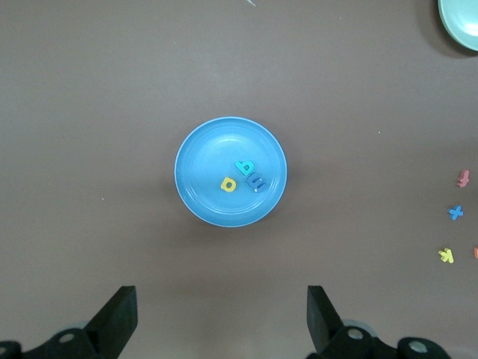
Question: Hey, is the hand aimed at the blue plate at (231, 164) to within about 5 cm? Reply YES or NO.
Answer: NO.

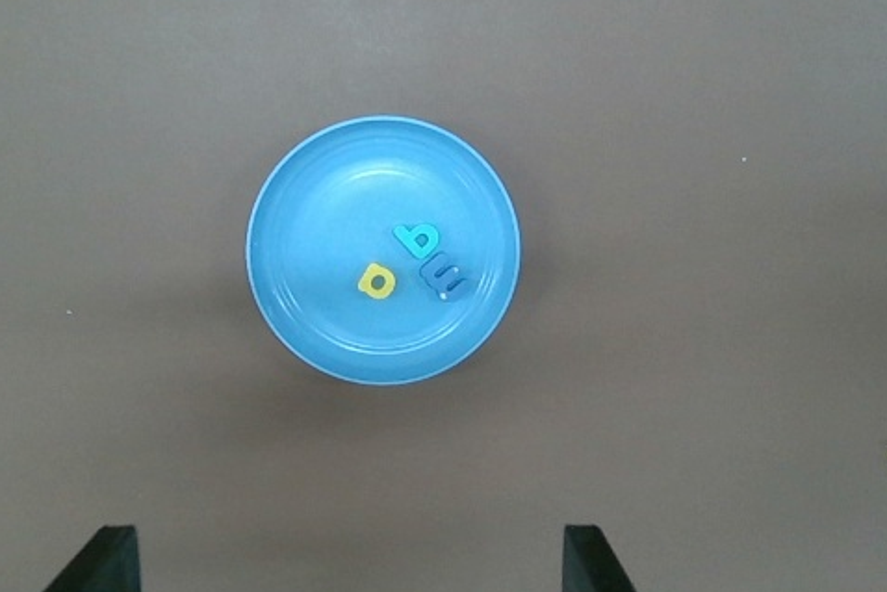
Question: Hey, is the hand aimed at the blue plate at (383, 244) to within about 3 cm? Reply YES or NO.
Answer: NO.

